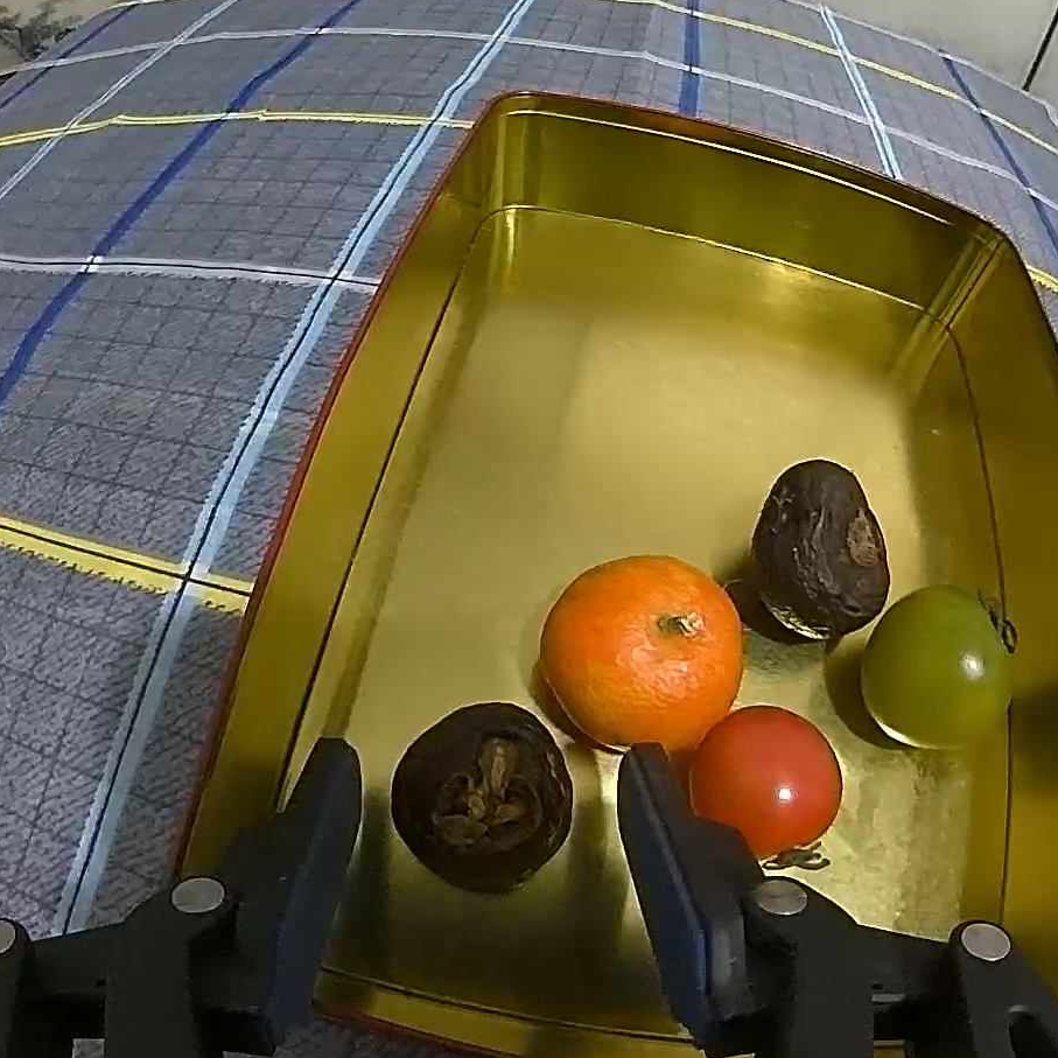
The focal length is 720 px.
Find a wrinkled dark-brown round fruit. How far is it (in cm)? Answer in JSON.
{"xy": [482, 794], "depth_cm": 12.4}
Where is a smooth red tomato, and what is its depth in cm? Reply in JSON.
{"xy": [765, 778], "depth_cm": 12.2}
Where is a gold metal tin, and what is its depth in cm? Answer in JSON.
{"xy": [1053, 434], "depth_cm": 14.6}
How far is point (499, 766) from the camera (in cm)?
12.6
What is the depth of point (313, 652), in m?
0.147
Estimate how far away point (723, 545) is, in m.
0.172
